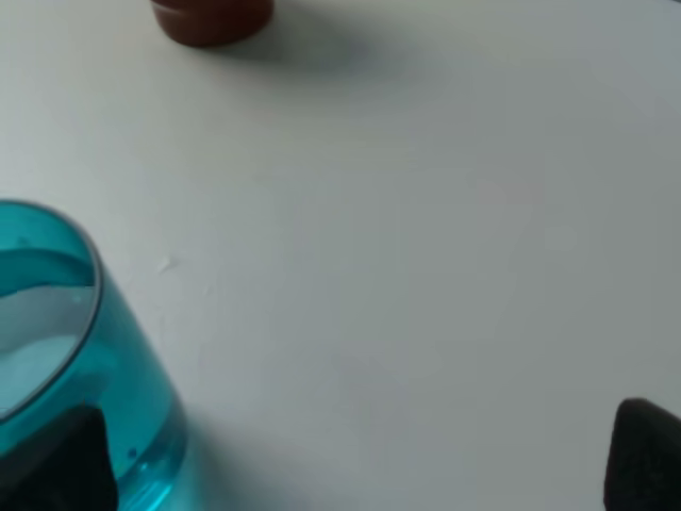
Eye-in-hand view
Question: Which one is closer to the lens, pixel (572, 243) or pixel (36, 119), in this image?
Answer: Pixel (572, 243) is closer.

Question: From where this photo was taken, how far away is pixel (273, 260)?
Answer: I'd estimate 26.7 centimeters.

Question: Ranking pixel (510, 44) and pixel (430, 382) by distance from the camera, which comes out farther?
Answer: That's pixel (510, 44).

